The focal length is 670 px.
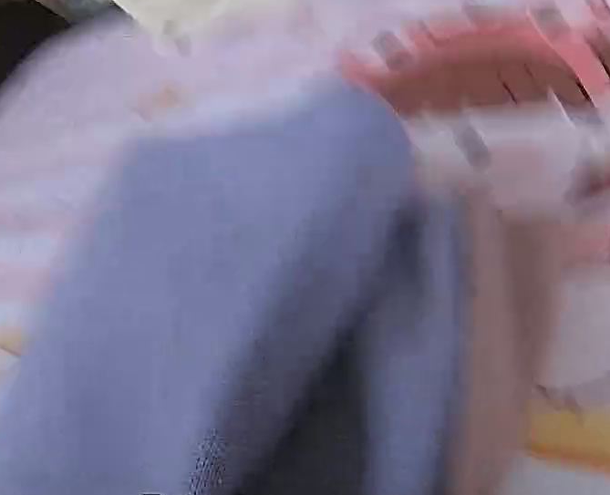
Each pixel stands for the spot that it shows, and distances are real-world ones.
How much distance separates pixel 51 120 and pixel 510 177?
0.429 m

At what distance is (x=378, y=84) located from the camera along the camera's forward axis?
327 mm

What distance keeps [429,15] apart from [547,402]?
232 mm

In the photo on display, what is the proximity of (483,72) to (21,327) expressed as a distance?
0.917 feet

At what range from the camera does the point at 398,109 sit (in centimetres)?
30.5

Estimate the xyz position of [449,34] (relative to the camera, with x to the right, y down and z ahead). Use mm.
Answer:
(74, -107, 325)

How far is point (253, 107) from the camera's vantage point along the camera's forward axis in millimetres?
374

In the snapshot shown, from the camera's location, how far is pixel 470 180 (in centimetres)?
25.6

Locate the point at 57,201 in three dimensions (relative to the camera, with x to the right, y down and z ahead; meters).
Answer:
(-0.165, -0.034, 0.441)

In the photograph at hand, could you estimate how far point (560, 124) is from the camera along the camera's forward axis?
25.0cm

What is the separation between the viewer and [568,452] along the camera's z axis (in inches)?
6.74

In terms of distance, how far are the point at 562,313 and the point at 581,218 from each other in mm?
38

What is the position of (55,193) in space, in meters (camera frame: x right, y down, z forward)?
(-0.171, -0.040, 0.449)

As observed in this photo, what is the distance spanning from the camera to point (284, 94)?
14.41 inches

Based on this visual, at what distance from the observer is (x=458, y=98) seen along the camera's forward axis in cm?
29.0

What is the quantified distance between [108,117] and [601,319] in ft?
1.280

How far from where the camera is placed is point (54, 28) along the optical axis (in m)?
0.760
